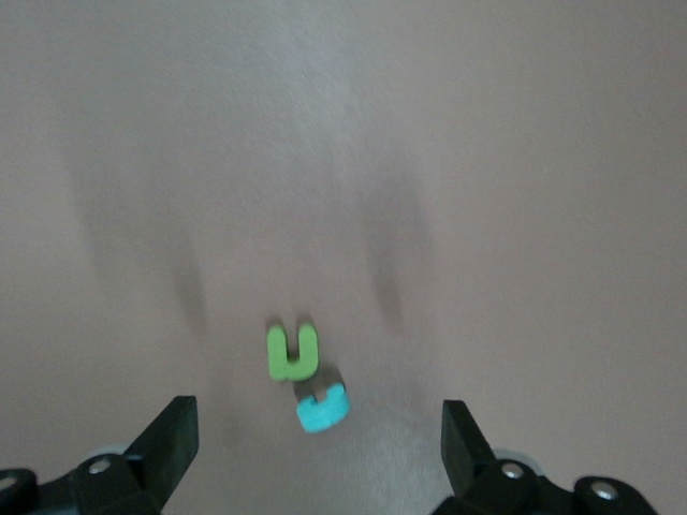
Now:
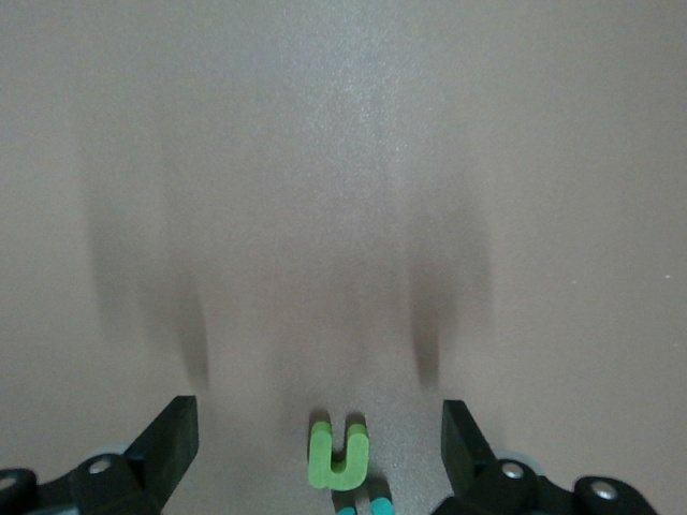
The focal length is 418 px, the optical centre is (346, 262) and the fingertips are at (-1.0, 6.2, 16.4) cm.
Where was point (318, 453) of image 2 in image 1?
[275, 350]
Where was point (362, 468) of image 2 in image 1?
[314, 358]
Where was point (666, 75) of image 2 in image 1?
out of view
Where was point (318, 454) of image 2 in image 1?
[275, 350]
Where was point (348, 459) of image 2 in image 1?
[301, 352]
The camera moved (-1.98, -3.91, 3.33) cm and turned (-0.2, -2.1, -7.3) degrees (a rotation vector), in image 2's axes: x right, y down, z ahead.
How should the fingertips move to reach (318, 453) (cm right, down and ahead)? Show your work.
Same point in image 1: (275, 350)
Lens distortion: small
Corrected for the turn = (275, 350) rotated by (0.2, 2.1, 7.3) degrees = (280, 339)
Shift in y = 339 - 453 = -114 px
Pixels from centre = 339 - 262 = 77 px
Depth = (focal length × move down - pixels from centre × move ahead) / shift = (418 × (-3.91) - 77 × 3.33) / (-114) = (-1634.38 - 256.41) / (-114) = -1890.79 / (-114) = 16.6 cm
Right of the camera = (x - centre x) × depth / focal length = (318 - 346) × 16.6 / 418 = -1.1 cm
Down from the camera = (y - centre y) × depth / focal length = (453 - 262) × 16.6 / 418 = 7.6 cm
From the fingertips = (right, down, depth) - fingertips = (-1.1, 7.6, 16.6) - (-1.0, 6.2, 16.4) = (-0.1, 1.4, 0.2) cm
Is that point where the fingertips would close? maybe
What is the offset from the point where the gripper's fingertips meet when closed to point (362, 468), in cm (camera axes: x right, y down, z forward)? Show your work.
Same point in image 1: (314, 358)
Lens distortion: small
Corrected for the turn = (314, 358) rotated by (0.2, 2.1, 7.3) degrees = (318, 352)
Shift in y = 352 - 468 = -116 px
Pixels from centre = 352 - 262 = 90 px
Depth = (focal length × move down - pixels from centre × move ahead) / shift = (418 × (-3.91) - 90 × 3.33) / (-116) = (-1634.38 - 299.7) / (-116) = -1934.08 / (-116) = 16.7 cm
Right of the camera = (x - centre x) × depth / focal length = (362 - 346) × 16.7 / 418 = 0.6 cm
Down from the camera = (y - centre y) × depth / focal length = (468 - 262) × 16.7 / 418 = 8.2 cm
From the fingertips = (right, down, depth) - fingertips = (0.6, 8.2, 16.7) - (-1.0, 6.2, 16.4) = (1.6, 2.0, 0.3) cm
Is that point where the fingertips would close? no
